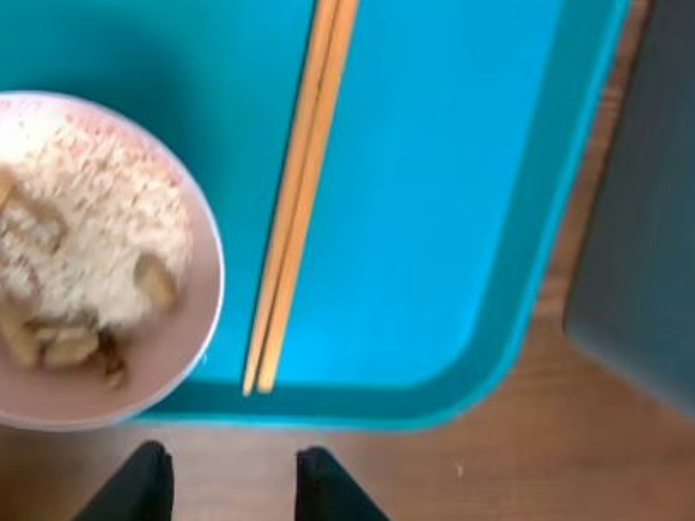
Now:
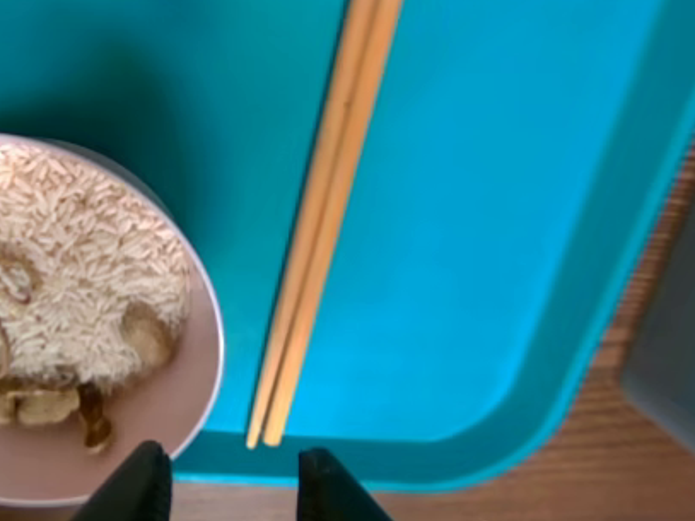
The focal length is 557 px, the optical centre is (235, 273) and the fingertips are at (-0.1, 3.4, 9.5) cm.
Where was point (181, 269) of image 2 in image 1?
[185, 223]
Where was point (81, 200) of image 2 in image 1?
[102, 162]
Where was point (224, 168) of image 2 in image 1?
[220, 136]
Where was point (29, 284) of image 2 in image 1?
[59, 234]
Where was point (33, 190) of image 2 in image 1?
[63, 153]
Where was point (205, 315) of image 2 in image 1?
[206, 261]
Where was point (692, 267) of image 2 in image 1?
[610, 219]
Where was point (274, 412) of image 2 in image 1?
[266, 356]
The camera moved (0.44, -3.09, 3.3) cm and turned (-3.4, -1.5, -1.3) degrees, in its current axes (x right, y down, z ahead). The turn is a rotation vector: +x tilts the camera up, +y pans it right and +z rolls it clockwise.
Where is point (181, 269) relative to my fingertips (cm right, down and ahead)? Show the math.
Same point in image 1: (185, 223)
Lens distortion: small
With the camera's turn undone = (185, 223) rotated by (3.4, 1.5, 1.3) degrees = (201, 189)
Parallax in y = 189 − 269 = -80 px
Pixels from centre = 189 − 273 = -84 px
Depth = (focal length × move down − pixels from centre × move ahead) ÷ parallax = (557 × (-3.09) − (-84) × 3.3) ÷ (-80) = (-1721.13 − (-277.2)) ÷ (-80) = -1443.93 ÷ (-80) = 18.0 cm
Right of the camera = (x − centre x) × depth ÷ focal length = (181 − 235) × 18.0 ÷ 557 = -1.7 cm
Down from the camera = (y − centre y) × depth ÷ focal length = (269 − 273) × 18.0 ÷ 557 = -0.1 cm
Offset = (right, down, depth) − fingertips = (-1.7, -0.1, 18.0) − (-0.1, 3.4, 9.5) = (-1.6, -3.5, 8.5) cm
Would the fingertips close on that exact spot? no
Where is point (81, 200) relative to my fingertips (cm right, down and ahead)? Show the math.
Same point in image 1: (102, 162)
Lens distortion: small
With the camera's turn undone = (102, 162) rotated by (3.4, 1.5, 1.3) degrees = (119, 125)
Parallax in y = 125 − 200 = -75 px
Pixels from centre = 125 − 273 = -148 px
Depth = (focal length × move down − pixels from centre × move ahead) ÷ parallax = (557 × (-3.09) − (-148) × 3.3) ÷ (-75) = (-1721.13 − (-488.4)) ÷ (-75) = -1232.73 ÷ (-75) = 16.4 cm
Right of the camera = (x − centre x) × depth ÷ focal length = (81 − 235) × 16.4 ÷ 557 = -4.5 cm
Down from the camera = (y − centre y) × depth ÷ focal length = (200 − 273) × 16.4 ÷ 557 = -2.1 cm
Offset = (right, down, depth) − fingertips = (-4.5, -2.1, 16.4) − (-0.1, 3.4, 9.5) = (-4.4, -5.5, 6.9) cm
Would the fingertips close on that exact spot? no
